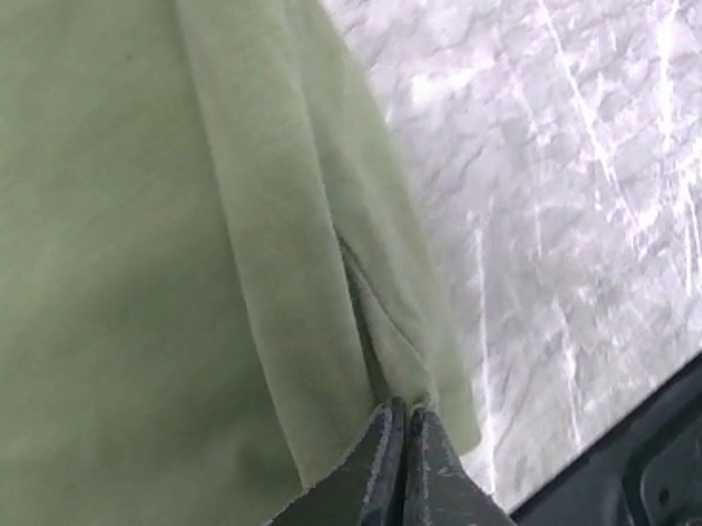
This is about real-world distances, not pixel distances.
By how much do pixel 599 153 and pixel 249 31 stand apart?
130 mm

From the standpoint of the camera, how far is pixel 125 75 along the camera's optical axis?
0.182 m

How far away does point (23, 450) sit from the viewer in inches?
6.64

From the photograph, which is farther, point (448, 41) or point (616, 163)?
point (616, 163)

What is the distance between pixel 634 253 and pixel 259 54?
151 mm

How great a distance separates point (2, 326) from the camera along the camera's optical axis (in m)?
0.169

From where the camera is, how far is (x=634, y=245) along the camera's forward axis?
25.9 centimetres

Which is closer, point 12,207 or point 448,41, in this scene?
point 12,207

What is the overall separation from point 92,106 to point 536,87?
134mm

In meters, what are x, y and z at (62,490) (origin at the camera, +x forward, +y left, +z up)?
(0.171, 0.064, -0.051)

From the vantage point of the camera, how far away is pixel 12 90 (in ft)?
0.567

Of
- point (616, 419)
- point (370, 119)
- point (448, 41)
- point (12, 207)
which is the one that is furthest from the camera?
point (616, 419)

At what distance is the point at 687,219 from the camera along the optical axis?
10.77 inches

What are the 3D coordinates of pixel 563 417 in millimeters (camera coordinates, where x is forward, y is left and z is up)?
(242, -71, -52)

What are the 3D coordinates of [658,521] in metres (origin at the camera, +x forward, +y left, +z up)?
(0.247, -0.109, -0.091)

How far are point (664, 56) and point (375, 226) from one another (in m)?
0.149

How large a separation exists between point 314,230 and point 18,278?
65mm

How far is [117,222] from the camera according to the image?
179 millimetres

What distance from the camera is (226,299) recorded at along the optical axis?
0.614ft

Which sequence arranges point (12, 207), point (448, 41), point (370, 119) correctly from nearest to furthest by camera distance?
point (12, 207)
point (370, 119)
point (448, 41)

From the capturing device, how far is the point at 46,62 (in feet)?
0.577

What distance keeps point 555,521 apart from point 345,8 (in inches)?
6.72

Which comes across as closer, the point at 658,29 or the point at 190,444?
the point at 190,444
